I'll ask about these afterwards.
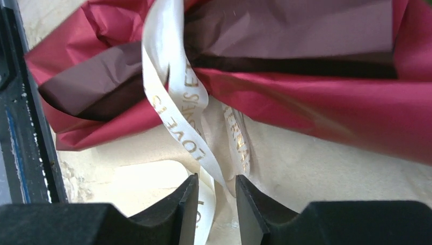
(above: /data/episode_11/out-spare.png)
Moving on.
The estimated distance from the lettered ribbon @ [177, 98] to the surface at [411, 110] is 110 mm.
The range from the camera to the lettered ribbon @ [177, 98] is 137 mm.
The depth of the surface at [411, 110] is 84 mm.
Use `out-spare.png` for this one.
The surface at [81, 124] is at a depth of 187 mm.
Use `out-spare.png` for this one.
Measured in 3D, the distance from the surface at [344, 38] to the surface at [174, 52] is 83 mm.
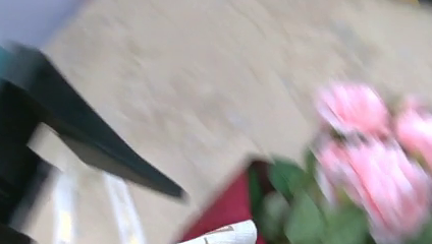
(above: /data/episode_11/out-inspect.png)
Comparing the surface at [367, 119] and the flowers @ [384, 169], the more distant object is the surface at [367, 119].
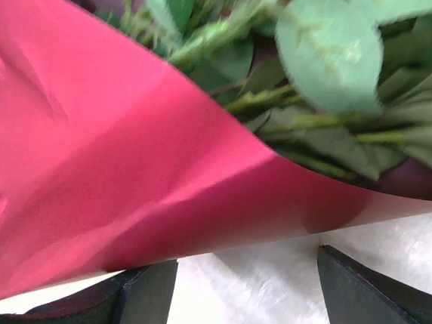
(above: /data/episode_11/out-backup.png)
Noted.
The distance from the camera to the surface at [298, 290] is 154 mm.
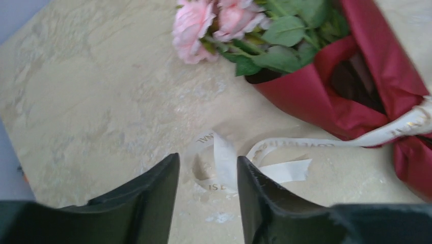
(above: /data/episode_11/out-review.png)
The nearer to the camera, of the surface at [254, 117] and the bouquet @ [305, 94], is the bouquet @ [305, 94].
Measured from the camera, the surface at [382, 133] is 211 mm away.
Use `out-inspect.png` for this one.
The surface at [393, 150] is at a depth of 320 mm.
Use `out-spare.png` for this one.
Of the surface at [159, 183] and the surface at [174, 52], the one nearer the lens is the surface at [174, 52].
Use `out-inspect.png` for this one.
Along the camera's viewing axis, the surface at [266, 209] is 365 mm out.
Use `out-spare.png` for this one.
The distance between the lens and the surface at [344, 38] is 87 mm.
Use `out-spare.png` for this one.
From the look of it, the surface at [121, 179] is 256 mm from the camera.
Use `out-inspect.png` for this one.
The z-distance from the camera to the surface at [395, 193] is 298 mm.
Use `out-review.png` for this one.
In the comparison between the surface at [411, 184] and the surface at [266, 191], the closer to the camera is the surface at [266, 191].
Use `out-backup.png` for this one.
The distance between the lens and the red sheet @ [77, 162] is 135 mm.
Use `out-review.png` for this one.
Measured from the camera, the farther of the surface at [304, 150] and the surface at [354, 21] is the surface at [304, 150].
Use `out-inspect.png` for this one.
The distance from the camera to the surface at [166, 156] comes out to 502 mm.
